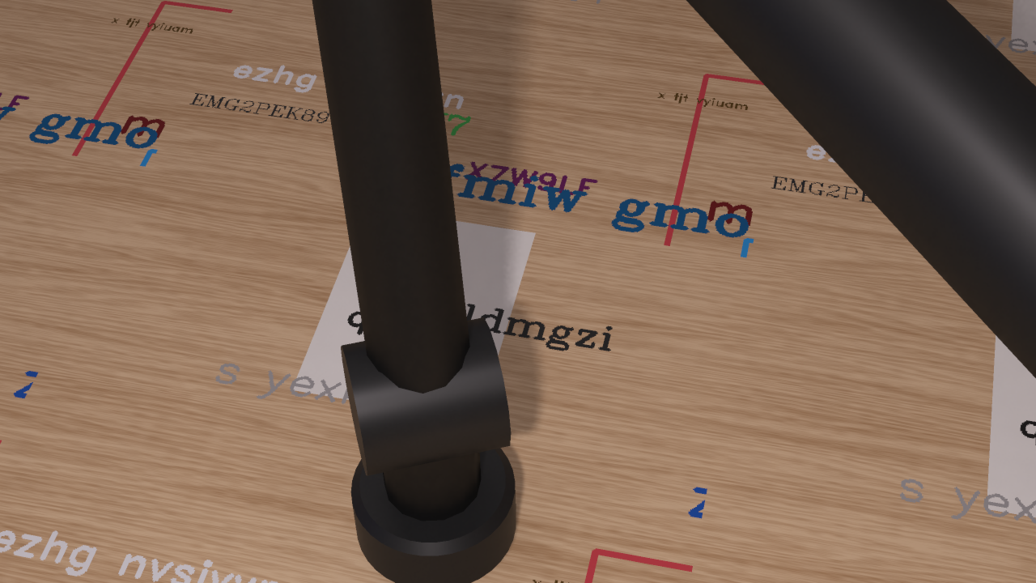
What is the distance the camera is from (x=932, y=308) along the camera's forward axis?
84.0 cm

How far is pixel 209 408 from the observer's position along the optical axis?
2.641ft

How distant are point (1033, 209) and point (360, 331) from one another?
1.752ft

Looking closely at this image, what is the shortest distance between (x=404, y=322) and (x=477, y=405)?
0.158 ft

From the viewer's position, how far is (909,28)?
35.6cm

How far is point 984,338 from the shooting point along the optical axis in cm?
82.7

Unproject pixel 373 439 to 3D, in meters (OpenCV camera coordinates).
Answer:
(-0.056, 0.057, 0.660)

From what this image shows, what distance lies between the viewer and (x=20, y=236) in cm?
88.3

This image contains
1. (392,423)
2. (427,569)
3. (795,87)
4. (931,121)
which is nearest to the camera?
(931,121)

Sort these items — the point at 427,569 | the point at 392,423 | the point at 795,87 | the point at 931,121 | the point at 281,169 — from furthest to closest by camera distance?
the point at 281,169, the point at 427,569, the point at 392,423, the point at 795,87, the point at 931,121

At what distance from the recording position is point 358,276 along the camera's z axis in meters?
0.643

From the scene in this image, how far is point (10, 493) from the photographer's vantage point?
77.4 cm

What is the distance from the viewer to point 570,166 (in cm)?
91.2

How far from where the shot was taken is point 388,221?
2.026ft

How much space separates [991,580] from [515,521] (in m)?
0.208

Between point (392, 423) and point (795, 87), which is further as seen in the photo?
point (392, 423)

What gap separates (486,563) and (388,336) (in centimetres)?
13.4

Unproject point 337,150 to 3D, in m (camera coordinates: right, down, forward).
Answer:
(-0.065, -0.051, 0.615)

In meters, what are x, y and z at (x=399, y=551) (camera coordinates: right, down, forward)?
(-0.050, 0.109, 0.713)

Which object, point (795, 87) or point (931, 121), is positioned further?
point (795, 87)

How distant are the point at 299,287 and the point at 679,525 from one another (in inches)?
9.17

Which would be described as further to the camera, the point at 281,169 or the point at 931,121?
the point at 281,169

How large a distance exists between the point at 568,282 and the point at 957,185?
51.7 cm
